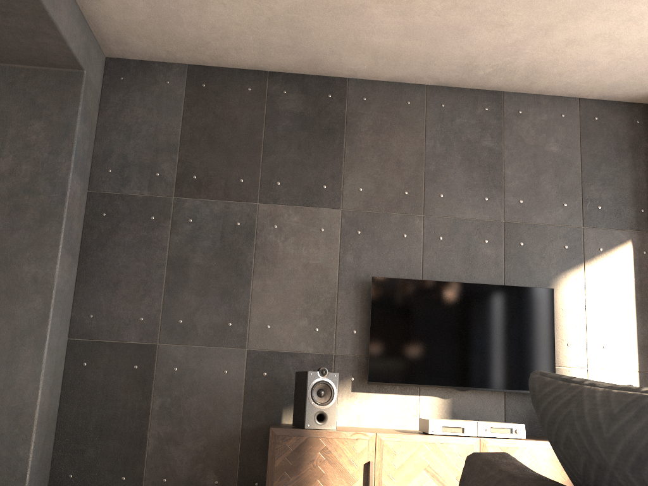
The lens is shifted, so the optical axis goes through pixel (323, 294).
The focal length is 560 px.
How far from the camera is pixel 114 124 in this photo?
393 cm

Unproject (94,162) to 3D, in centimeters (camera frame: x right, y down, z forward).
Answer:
(-159, -91, 387)

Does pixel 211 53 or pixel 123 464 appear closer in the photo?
pixel 123 464

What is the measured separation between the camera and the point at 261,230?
3.87m

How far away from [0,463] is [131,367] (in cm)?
90

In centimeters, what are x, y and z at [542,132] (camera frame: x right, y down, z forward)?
(162, -120, 415)

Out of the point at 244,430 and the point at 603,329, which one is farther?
the point at 603,329

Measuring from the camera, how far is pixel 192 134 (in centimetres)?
396

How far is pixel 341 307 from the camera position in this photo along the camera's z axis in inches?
150

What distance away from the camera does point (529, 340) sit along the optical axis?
378 cm

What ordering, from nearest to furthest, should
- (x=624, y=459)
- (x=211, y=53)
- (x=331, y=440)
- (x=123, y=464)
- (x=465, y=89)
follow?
(x=624, y=459) → (x=331, y=440) → (x=123, y=464) → (x=211, y=53) → (x=465, y=89)

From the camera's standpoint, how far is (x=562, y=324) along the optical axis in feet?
12.8

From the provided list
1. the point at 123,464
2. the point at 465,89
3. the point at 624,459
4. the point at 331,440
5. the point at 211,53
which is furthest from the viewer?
the point at 465,89

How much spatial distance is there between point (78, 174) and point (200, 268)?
99cm

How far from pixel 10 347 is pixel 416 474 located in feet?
8.21

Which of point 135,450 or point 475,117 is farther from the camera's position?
point 475,117

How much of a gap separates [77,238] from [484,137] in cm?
295

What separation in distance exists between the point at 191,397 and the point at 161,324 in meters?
0.52

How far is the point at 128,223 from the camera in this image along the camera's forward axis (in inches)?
150

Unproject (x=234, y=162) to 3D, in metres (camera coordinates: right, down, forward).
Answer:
(-0.63, -0.93, 3.94)

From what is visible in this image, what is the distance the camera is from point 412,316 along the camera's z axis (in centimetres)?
375

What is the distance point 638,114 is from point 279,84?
8.89ft

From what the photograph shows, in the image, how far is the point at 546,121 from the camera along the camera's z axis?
416 centimetres
